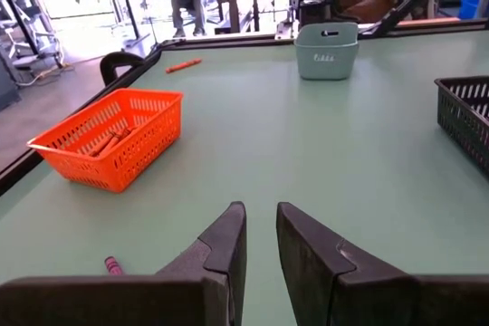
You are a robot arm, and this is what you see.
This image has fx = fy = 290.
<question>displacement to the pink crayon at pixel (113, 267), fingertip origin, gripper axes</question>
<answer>4.6 inches to the left, 4.5 inches down, 4.4 inches forward</answer>
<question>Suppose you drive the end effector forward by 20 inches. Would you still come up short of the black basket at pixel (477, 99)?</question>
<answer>Nope</answer>
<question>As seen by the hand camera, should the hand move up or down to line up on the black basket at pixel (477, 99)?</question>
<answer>Up</answer>
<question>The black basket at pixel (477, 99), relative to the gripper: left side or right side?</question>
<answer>Right</answer>
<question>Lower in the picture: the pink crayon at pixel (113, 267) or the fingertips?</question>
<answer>The pink crayon at pixel (113, 267)</answer>
